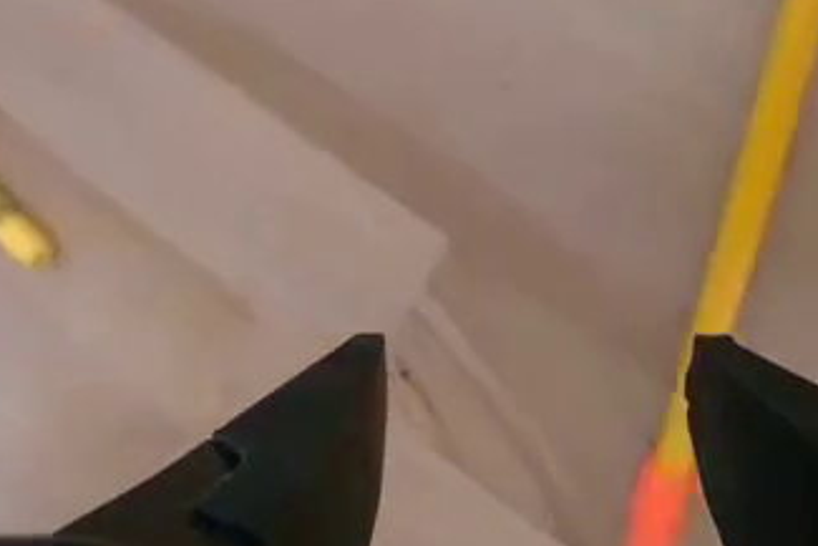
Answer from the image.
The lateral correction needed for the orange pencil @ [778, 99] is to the right.
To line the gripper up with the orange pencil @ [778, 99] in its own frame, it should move 2 inches right and 1 inch up.
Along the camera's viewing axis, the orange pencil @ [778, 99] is 5 inches out.
